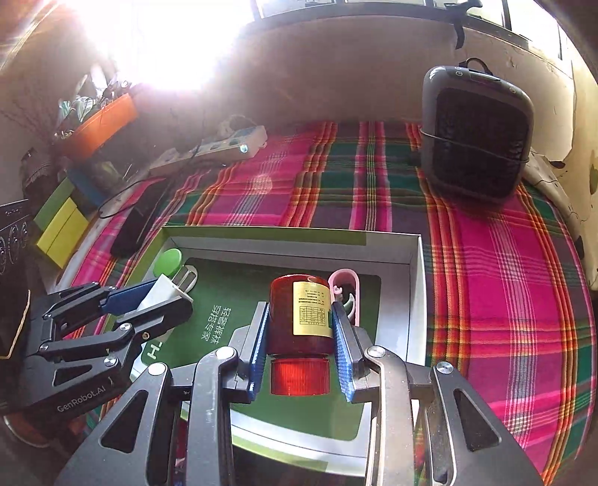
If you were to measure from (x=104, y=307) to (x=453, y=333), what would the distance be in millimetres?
247

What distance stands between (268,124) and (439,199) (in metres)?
0.34

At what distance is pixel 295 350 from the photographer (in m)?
0.09

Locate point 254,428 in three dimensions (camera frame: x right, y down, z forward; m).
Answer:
(-0.028, 0.116, 0.116)

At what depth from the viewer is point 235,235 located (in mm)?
190

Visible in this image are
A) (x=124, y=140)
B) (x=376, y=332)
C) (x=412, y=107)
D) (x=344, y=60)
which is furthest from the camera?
(x=124, y=140)

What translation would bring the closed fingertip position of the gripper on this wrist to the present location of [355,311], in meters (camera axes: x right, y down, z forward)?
(0.035, 0.002, 0.009)

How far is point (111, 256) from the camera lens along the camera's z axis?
27.4 cm

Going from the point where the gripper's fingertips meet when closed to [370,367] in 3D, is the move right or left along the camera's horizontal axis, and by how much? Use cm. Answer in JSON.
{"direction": "right", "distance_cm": 2.6}

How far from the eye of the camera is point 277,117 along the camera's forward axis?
0.38m

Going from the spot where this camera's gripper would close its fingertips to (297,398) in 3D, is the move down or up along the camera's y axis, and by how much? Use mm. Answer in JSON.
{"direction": "down", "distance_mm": 58}

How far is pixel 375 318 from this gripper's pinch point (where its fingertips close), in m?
0.06

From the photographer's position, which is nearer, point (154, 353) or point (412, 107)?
point (154, 353)

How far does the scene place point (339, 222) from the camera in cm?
21.1

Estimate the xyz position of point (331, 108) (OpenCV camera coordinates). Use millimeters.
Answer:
(58, -245, 338)

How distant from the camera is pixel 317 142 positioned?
0.32m

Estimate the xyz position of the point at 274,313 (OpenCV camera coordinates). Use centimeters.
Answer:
(-1.0, 2.9, 10.3)

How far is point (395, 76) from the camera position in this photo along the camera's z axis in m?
0.26

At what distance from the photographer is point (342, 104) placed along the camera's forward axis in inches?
12.88

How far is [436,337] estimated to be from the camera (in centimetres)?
12.8

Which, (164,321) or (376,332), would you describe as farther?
(376,332)

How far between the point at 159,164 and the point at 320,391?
0.49 meters

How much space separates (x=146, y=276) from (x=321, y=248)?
0.17m

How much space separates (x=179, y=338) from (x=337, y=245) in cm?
15.2

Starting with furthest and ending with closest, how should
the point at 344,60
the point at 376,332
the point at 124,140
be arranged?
the point at 124,140 → the point at 344,60 → the point at 376,332

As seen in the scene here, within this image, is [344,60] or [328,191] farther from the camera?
[344,60]
